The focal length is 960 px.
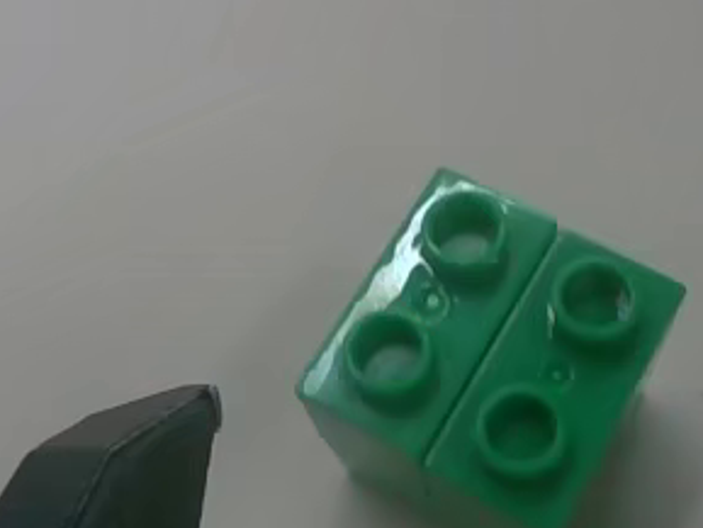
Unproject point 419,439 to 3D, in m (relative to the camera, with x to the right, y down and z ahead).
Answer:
(0.007, 0.019, 0.102)

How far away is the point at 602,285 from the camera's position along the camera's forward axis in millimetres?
106

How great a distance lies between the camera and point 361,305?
10.9 centimetres

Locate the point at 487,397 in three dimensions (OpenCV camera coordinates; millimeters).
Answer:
(15, 14, 102)

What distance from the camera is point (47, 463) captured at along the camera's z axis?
76 mm

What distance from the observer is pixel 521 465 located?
9.7 cm

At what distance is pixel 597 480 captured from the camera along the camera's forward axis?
0.399 feet

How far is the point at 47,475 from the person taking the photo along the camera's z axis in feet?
0.244

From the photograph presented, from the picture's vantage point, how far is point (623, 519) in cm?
11.8

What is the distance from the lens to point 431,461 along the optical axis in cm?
10.1

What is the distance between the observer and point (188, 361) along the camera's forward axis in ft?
0.449
